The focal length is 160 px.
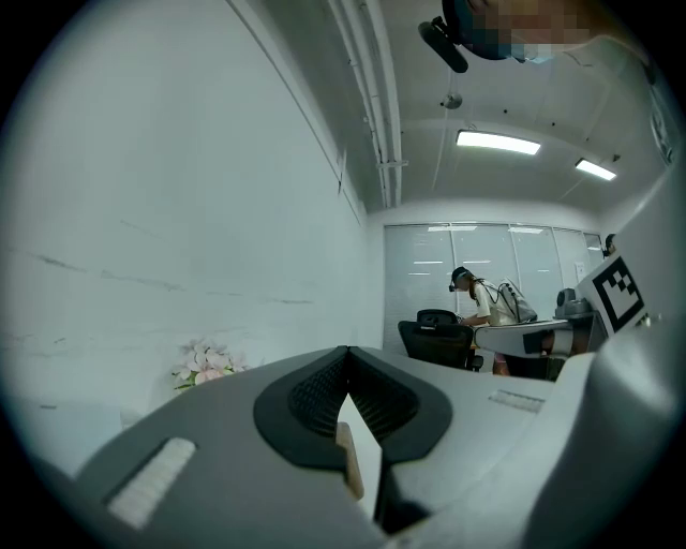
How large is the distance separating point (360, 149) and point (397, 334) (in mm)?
2804

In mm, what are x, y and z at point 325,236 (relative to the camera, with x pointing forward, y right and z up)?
(1064, -127, 244)

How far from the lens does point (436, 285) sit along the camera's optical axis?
2.133m

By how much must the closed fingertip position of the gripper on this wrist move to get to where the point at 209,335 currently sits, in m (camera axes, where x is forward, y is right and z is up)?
(0.234, -0.369, -0.114)

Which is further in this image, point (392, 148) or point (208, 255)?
point (392, 148)

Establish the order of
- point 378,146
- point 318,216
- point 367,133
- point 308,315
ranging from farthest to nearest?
point 367,133 → point 378,146 → point 318,216 → point 308,315

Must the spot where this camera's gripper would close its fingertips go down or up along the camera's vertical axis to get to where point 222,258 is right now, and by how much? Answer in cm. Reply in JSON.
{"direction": "up", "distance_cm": 9.3}

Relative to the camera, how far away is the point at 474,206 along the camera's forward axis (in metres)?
2.091

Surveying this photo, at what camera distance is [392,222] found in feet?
8.084

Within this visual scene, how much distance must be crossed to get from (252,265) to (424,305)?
7.312ft

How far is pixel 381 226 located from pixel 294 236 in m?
2.027

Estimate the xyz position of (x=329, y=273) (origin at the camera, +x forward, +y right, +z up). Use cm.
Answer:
(113.4, -10.4, -0.8)

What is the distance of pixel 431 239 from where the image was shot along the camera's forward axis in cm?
226.9

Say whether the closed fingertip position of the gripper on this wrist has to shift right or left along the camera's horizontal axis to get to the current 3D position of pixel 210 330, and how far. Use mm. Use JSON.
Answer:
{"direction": "left", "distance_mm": 367}

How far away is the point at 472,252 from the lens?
203.8 centimetres

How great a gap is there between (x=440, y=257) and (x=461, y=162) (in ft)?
6.423

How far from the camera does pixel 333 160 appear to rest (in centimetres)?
117.8

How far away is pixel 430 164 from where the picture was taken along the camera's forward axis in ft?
7.802

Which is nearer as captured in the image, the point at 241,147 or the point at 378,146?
the point at 241,147

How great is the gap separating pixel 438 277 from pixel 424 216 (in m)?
0.984

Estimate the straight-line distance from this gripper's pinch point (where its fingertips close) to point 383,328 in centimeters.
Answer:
228.5

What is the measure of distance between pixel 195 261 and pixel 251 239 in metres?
0.204

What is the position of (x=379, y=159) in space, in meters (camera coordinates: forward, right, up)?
(1.576, 0.400, 1.275)

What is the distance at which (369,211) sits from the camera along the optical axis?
2.613m

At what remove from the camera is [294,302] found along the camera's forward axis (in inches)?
28.85

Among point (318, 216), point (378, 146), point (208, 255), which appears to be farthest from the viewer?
point (378, 146)

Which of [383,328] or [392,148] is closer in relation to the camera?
[392,148]
